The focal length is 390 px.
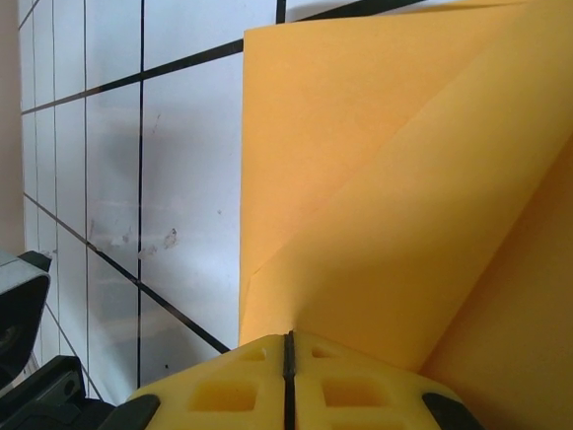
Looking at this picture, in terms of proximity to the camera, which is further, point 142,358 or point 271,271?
point 142,358

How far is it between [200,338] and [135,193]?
83 millimetres

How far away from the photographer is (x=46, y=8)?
33.3 cm

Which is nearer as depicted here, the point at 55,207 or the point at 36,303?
the point at 36,303

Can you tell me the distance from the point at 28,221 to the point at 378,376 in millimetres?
531

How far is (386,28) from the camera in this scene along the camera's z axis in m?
0.078

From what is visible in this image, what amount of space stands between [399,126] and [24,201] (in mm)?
561

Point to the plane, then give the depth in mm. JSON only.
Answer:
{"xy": [382, 168], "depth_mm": 78}

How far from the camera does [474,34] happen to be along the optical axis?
0.066 m

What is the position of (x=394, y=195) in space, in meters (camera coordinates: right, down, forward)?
(0.021, -0.004, 0.076)

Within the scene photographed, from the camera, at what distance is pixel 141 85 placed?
0.179 m

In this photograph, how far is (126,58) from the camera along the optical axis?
7.57 inches

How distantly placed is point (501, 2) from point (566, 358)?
0.057 m

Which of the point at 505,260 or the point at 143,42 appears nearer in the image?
the point at 505,260

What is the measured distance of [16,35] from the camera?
0.488m

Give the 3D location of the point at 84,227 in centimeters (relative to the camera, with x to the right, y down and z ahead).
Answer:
(-14.2, 0.9, 27.0)

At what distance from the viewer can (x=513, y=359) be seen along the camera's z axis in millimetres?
64

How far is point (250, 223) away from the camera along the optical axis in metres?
0.115
